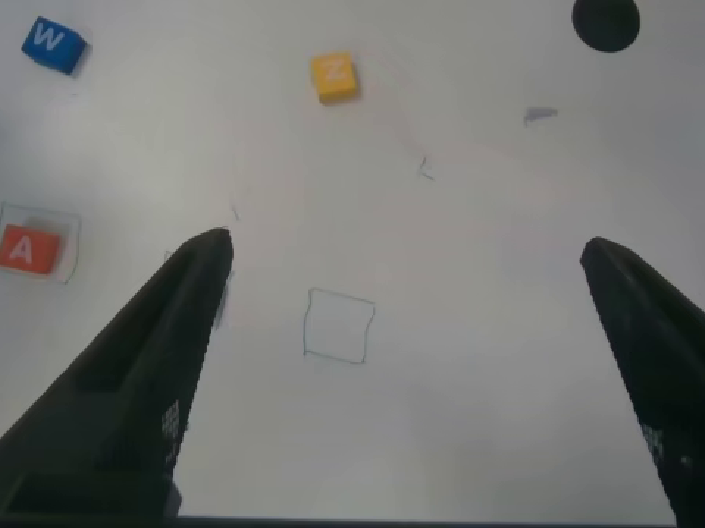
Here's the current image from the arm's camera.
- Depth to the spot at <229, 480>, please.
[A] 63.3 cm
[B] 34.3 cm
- [B] 34.3 cm
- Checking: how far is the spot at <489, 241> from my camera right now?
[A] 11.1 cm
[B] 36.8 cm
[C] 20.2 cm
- [B] 36.8 cm
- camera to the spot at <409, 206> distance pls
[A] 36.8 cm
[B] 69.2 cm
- [A] 36.8 cm
